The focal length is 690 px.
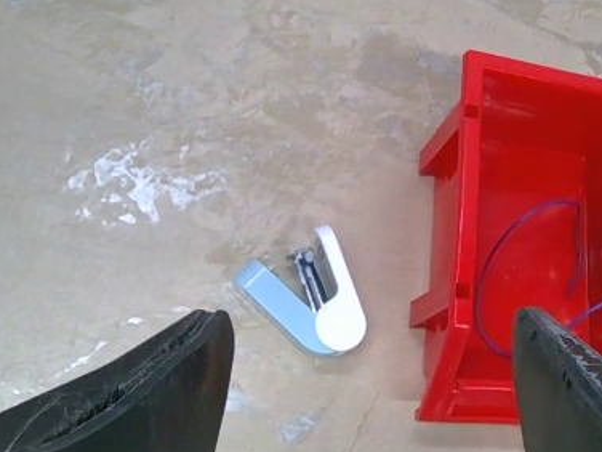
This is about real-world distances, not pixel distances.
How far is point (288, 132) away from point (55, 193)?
12.5cm

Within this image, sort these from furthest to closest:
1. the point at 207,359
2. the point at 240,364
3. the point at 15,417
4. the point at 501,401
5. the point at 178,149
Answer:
the point at 178,149
the point at 240,364
the point at 501,401
the point at 207,359
the point at 15,417

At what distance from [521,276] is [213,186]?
0.18 meters

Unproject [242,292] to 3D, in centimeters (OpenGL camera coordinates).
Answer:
(-2.9, -3.4, -36.9)

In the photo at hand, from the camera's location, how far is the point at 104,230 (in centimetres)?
36.9

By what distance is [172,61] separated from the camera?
39.9 centimetres

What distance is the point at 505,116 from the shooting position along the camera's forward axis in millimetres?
375

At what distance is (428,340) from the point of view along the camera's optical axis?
36.4 cm

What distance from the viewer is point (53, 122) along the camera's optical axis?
381 millimetres

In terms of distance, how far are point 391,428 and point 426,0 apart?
0.866ft

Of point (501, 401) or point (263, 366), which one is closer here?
point (501, 401)

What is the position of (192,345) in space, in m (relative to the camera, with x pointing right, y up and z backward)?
(-0.018, -0.021, -0.124)

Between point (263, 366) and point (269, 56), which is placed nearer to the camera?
point (263, 366)

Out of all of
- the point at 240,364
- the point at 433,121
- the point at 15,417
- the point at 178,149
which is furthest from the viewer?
the point at 433,121

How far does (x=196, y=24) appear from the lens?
16.04 inches

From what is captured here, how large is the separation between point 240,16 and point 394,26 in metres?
0.09

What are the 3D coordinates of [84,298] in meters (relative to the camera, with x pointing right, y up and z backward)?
(-0.104, -0.036, -0.359)

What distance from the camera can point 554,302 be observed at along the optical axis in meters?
0.39

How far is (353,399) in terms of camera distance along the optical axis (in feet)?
1.18

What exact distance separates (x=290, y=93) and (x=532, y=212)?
0.523ft

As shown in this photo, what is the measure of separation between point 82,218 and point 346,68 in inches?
6.70

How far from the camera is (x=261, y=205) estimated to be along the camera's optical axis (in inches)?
15.07

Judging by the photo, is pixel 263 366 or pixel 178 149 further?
pixel 178 149
